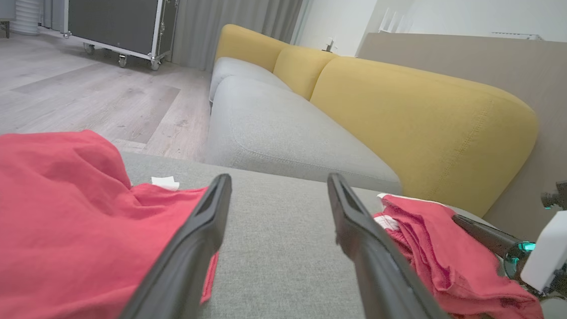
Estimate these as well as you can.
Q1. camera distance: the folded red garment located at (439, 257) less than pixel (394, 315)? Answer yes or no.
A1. No

